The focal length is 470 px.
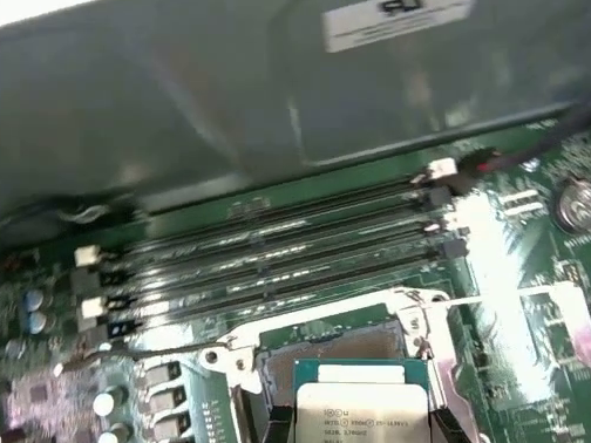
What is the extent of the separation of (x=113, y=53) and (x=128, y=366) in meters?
0.149

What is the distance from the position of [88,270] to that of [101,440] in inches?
2.61

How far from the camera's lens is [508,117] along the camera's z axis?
0.186 m

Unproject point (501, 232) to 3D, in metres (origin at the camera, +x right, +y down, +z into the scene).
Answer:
(0.085, 0.005, 0.189)

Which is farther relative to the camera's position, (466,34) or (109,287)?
(109,287)

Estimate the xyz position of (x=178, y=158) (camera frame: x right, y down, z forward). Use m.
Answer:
(-0.037, -0.020, 0.147)

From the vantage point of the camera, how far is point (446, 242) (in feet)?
0.577

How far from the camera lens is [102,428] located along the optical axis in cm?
19.0

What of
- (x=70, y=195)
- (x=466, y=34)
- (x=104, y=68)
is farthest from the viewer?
(x=70, y=195)

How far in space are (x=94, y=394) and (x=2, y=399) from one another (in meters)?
0.040

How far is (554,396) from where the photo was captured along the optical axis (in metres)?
0.179

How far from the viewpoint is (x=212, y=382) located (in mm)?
190

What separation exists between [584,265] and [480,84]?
0.095 metres

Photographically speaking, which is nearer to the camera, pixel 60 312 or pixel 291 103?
pixel 291 103

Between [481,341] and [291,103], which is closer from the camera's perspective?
[291,103]

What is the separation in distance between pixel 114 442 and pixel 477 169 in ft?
0.570

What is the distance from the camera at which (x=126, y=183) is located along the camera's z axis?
162 millimetres

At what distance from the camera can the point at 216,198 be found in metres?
0.202

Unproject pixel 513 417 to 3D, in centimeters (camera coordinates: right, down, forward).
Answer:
(8.5, 7.6, 18.0)

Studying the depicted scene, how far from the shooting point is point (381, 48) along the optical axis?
10.3cm

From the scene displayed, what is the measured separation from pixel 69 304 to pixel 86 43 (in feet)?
0.501

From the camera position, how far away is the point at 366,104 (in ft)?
0.448

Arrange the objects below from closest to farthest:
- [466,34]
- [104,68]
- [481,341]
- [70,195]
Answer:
1. [104,68]
2. [466,34]
3. [70,195]
4. [481,341]
